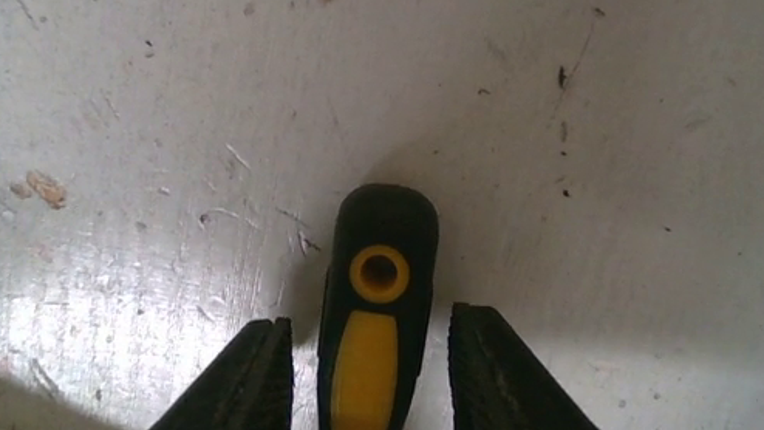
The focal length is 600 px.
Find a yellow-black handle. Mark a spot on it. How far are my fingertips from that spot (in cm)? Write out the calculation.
Where the fingertips would meet: at (361, 340), depth ≈ 9.6 cm
Yellow-black handle: at (379, 279), depth ≈ 8.6 cm
Forward = object depth − fingertip depth = 8.6 − 9.6 = -1.0 cm
Right of the fingertips ≈ 0.2 cm
Down from the fingertips ≈ -1.2 cm
Total distance = √(forward² + right² + down²) = √((-1.0)² + 0.2² + (-1.2)²) = 1.6 cm
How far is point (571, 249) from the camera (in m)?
0.097
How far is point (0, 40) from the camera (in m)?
0.089
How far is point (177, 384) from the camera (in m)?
0.104
